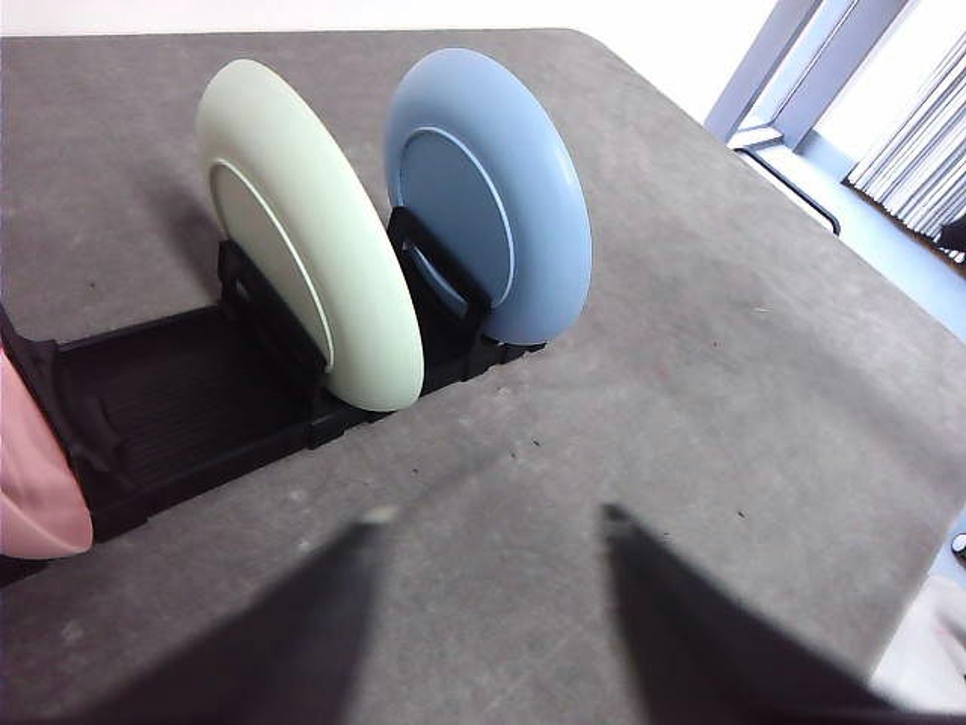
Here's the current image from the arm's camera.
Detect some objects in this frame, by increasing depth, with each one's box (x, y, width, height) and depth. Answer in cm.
1. light green plate: [196, 60, 228, 351]; 29.6 cm
2. blue plate: [385, 48, 207, 296]; 38.4 cm
3. black dish rack: [0, 207, 543, 334]; 39.1 cm

